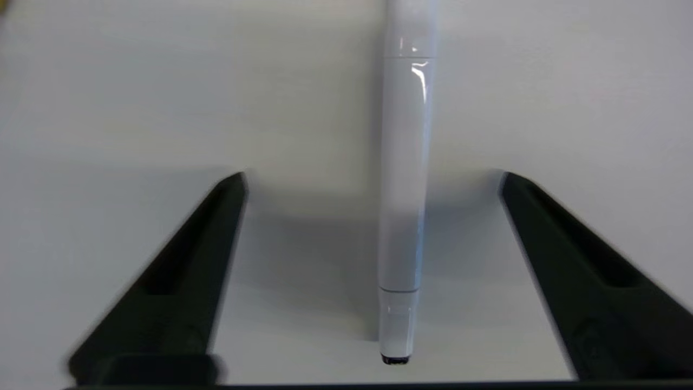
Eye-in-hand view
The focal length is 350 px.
**Question:** Find the distance between the surface at (185, 237) and the camera.
(A) 15.2 centimeters (B) 8.8 centimeters
**Answer:** (B)

**Question:** How far away does the surface at (113, 258) sit from the point where this was shot?
(A) 14.8 centimeters (B) 38.5 centimeters (C) 23.8 centimeters
**Answer:** (A)

**Question:** Would you say the surface at (358, 188) is behind the surface at (105, 307), depth-wise, from the camera's view?
(A) Yes (B) No
**Answer:** (B)

**Question:** Checking: how far is the surface at (512, 86) from my camera right now?
(A) 6.8 centimeters (B) 12.2 centimeters (C) 21.7 centimeters
**Answer:** (B)

**Question:** If you measured straight from the surface at (512, 86) to the surface at (113, 258) with a ruler, what would you get?
(A) 32.5 centimeters (B) 17.2 centimeters
**Answer:** (B)

